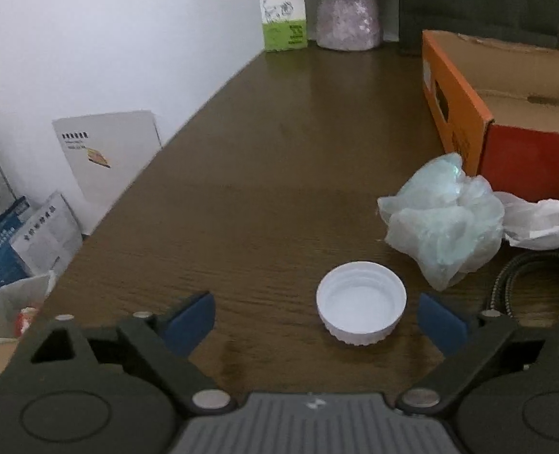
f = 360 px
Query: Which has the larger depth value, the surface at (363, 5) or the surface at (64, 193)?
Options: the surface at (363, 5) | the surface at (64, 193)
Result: the surface at (64, 193)
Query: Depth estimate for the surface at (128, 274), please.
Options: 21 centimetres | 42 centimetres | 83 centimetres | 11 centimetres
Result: 21 centimetres
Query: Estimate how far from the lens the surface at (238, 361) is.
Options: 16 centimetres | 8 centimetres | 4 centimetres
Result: 16 centimetres
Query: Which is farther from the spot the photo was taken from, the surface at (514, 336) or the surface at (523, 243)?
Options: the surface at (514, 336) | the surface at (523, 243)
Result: the surface at (523, 243)
